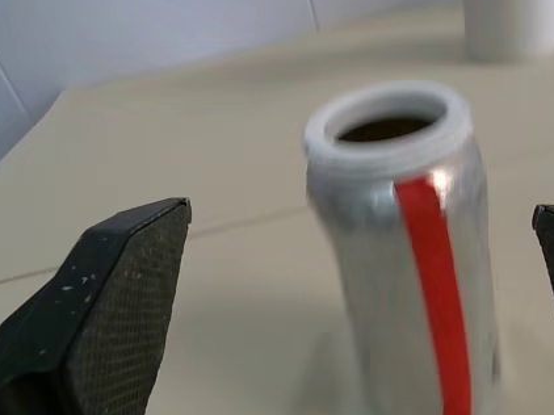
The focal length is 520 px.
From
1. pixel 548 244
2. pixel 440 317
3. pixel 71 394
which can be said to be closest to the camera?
pixel 71 394

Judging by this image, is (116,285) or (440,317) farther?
(440,317)

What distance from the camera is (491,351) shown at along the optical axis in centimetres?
15.6

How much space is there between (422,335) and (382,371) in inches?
0.99

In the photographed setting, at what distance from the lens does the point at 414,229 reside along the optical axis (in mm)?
120

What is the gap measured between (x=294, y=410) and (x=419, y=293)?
72 millimetres

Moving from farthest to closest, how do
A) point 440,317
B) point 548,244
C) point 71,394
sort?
point 440,317 → point 548,244 → point 71,394

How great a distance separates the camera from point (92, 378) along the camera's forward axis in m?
0.065

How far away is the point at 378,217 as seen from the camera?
0.122 meters

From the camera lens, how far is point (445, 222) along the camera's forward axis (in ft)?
0.394

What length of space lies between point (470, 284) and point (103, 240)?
0.099 meters

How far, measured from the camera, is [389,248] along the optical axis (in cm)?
12.4

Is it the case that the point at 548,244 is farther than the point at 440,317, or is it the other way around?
the point at 440,317

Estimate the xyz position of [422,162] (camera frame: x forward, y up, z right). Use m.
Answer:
(0.121, 0.011, 0.034)

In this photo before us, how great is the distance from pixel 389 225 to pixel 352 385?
8.2 cm

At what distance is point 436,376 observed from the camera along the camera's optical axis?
14.6 cm

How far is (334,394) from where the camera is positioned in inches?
7.01

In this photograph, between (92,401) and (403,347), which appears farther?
(403,347)

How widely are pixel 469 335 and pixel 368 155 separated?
0.198ft

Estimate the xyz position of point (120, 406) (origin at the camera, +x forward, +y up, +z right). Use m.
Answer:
(0.072, -0.027, -0.021)

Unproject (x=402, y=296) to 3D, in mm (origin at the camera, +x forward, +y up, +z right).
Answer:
(132, -23, 32)

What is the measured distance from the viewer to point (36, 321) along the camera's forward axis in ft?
0.213

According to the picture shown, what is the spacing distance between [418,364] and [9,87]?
0.692 meters
